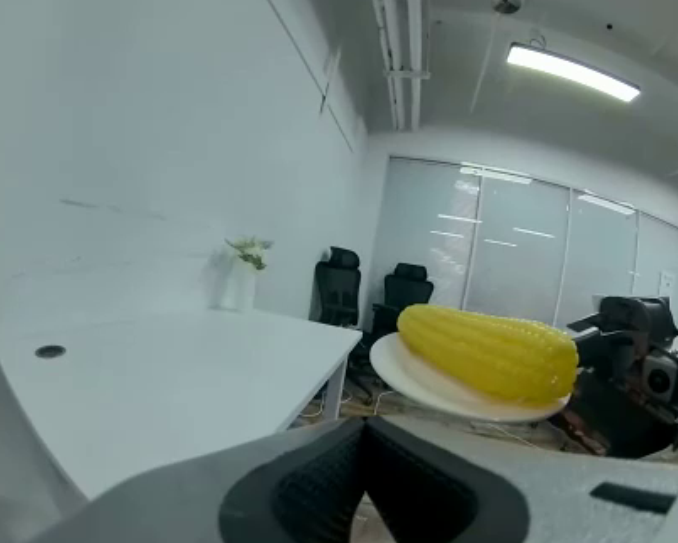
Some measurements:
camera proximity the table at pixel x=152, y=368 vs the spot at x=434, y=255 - The table at pixel x=152, y=368
